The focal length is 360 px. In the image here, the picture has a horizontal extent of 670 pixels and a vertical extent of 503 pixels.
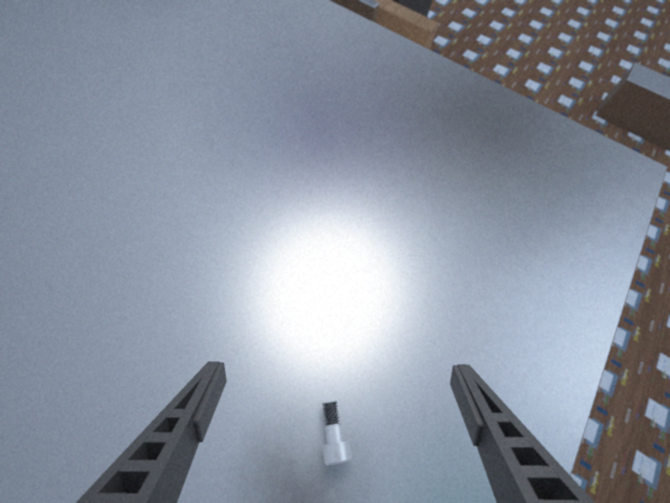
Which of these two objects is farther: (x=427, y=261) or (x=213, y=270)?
(x=427, y=261)

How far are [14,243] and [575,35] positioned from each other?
2.852 meters

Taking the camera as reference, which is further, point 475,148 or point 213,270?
point 475,148

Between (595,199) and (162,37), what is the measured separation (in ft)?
2.334

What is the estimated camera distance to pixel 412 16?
135.8cm

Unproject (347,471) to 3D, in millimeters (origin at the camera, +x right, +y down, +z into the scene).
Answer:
(12, 203, 334)

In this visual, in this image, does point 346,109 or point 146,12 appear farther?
point 146,12

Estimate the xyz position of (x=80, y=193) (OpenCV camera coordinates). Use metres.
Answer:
(-0.314, -0.072, 0.448)

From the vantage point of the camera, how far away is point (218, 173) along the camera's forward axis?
47.8 centimetres

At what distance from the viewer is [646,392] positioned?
1.227m

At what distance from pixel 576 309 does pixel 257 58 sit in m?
0.586

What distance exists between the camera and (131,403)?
0.346 meters

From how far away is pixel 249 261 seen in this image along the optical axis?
0.424 meters

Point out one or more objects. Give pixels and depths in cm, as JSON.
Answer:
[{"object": "bolt", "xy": [334, 437], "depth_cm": 32.9}]

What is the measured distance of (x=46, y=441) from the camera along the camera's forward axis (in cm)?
32.6

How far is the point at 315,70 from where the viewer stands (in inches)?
23.23

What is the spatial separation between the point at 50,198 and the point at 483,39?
2350mm

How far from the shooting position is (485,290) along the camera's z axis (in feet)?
1.417
